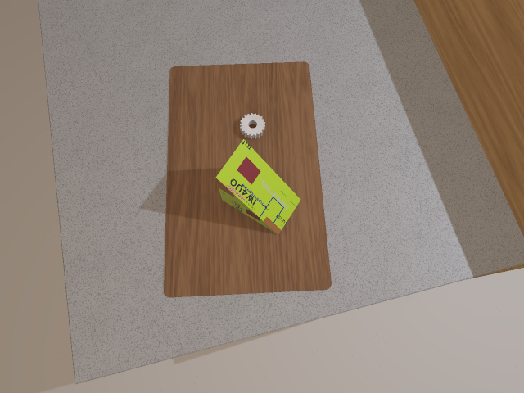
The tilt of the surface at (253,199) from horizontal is 44°.
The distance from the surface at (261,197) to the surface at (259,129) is 162 mm.
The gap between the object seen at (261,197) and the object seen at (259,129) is 61 mm.
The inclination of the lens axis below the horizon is 72°.
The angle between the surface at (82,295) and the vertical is 90°.
